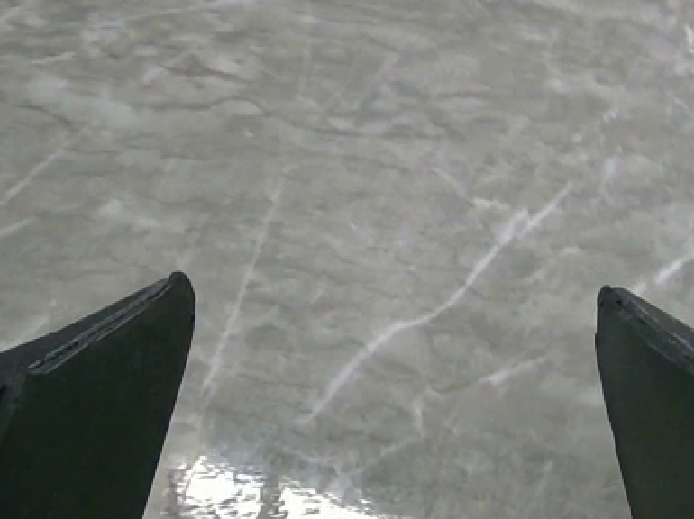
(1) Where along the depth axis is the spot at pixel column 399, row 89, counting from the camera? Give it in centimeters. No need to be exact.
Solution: Around 29 cm
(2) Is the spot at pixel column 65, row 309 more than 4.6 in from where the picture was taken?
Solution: Yes
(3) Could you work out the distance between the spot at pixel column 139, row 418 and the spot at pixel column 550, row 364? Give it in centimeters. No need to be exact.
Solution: Around 15 cm
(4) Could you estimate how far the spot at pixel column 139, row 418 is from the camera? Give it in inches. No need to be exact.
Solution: Around 5 in
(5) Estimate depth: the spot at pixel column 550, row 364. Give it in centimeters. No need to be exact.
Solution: Around 23 cm
